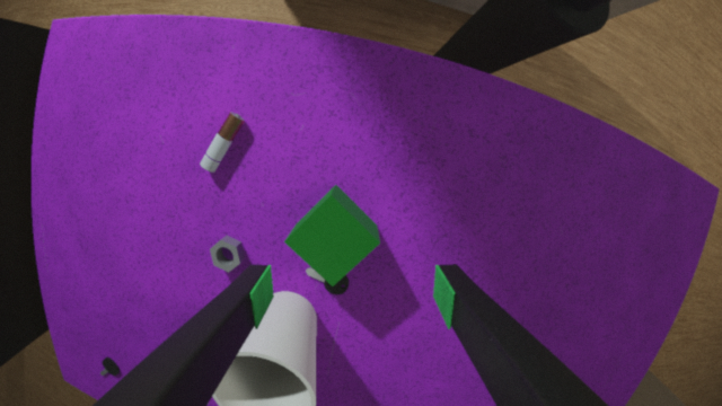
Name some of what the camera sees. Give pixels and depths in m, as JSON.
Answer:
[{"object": "cup", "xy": [280, 345], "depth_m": 0.196}, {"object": "cube", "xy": [334, 236], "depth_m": 0.226}, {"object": "nut", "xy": [220, 256], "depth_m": 0.273}, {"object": "battery", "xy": [222, 141], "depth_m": 0.245}, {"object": "key", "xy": [331, 290], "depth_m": 0.282}]

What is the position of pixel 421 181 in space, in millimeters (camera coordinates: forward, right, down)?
(266, 49, -18)

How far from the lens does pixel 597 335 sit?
30.3 cm

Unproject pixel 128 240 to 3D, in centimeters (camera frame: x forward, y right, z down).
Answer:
(27.7, -23.3, 3.8)

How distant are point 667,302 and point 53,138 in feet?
2.550

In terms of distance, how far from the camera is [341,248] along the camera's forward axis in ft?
0.748

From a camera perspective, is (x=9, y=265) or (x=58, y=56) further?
(x=9, y=265)

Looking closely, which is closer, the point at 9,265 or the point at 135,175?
the point at 135,175

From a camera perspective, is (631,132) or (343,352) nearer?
(343,352)

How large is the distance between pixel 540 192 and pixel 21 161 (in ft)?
2.273

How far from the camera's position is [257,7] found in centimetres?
82.9

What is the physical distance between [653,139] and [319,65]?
1318 mm

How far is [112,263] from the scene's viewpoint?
28.2cm

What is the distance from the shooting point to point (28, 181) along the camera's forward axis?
0.348m

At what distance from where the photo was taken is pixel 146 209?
27.0 cm

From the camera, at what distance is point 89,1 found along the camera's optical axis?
2.588 ft

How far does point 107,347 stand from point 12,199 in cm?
29.2

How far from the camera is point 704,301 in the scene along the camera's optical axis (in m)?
1.068
